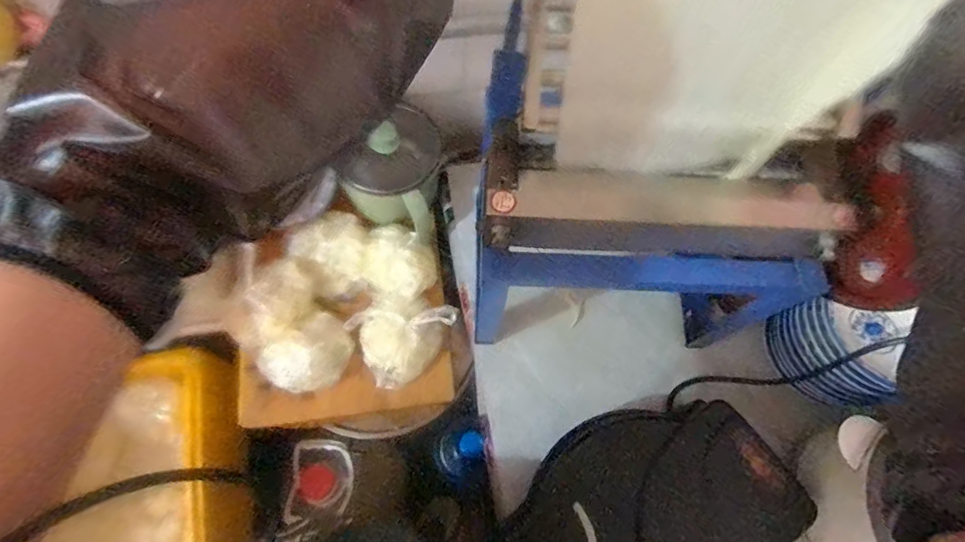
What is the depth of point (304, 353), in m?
0.736
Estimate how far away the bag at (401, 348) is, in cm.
78.2
